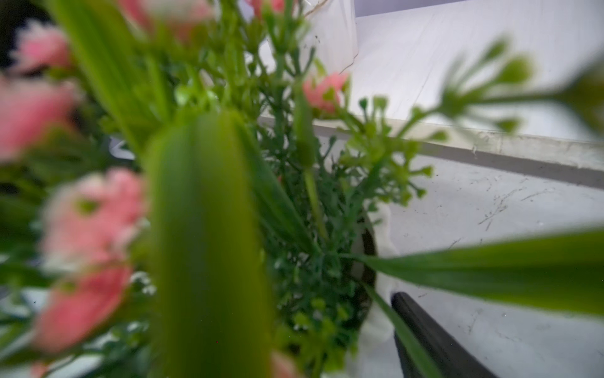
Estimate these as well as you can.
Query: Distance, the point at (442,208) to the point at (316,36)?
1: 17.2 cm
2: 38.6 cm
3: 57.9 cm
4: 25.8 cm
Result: 1
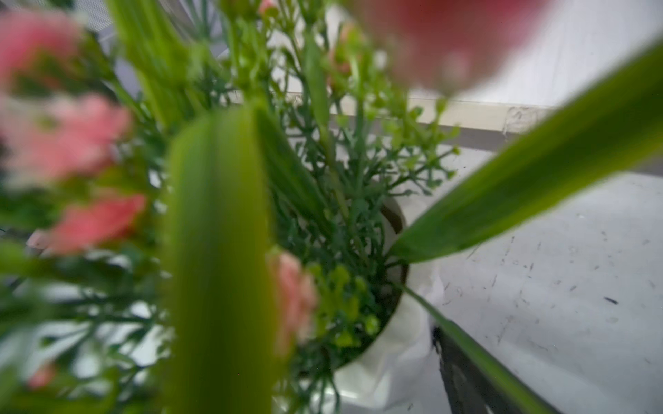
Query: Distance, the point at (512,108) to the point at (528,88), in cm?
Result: 1.4 cm.
